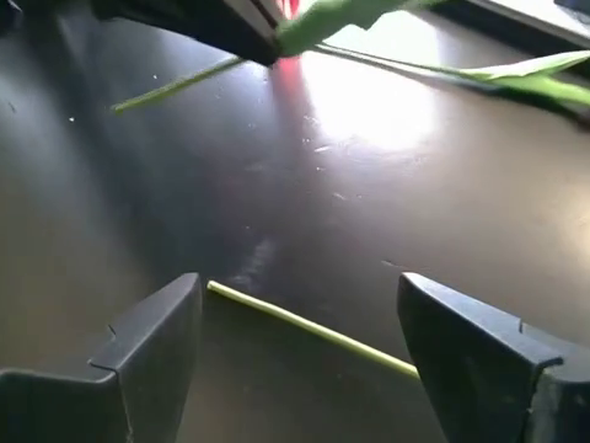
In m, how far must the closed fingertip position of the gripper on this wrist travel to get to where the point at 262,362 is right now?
0.105

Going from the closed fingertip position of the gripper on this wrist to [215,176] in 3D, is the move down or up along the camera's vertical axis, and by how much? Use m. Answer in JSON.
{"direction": "up", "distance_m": 0.051}

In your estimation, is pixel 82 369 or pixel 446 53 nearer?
pixel 82 369

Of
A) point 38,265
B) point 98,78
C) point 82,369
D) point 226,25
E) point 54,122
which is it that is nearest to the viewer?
point 82,369

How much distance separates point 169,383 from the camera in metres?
0.077

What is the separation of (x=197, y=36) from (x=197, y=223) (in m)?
0.126

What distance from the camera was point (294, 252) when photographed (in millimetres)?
242

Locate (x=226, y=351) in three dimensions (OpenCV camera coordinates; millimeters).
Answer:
(-35, 66, 202)

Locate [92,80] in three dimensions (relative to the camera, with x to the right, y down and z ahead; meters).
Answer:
(-0.186, -0.129, 0.354)

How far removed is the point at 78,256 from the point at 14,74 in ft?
0.795

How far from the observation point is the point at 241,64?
374 mm

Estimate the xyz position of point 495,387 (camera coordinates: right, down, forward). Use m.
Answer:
(0.034, 0.028, 0.070)

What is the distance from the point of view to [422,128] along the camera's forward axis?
12.65 inches

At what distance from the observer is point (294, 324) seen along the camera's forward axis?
8.38 inches

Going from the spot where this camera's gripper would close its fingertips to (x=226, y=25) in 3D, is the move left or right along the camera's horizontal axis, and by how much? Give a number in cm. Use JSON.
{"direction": "left", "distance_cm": 2.9}

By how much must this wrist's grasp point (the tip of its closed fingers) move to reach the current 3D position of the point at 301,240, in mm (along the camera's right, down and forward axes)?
(0, -7, 138)

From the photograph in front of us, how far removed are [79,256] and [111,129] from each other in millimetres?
123

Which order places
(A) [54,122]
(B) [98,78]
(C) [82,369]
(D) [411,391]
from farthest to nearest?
(B) [98,78] > (A) [54,122] > (D) [411,391] > (C) [82,369]

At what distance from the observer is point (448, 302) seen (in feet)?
0.283

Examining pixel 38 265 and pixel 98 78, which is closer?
pixel 38 265

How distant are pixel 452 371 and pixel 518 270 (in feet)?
0.611

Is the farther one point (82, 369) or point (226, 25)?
point (226, 25)

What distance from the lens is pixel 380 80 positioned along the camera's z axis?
0.364 metres

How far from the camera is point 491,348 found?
71 millimetres

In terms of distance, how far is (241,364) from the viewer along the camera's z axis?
0.198 metres

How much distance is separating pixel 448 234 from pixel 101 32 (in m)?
0.400

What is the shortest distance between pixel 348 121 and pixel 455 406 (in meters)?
0.271
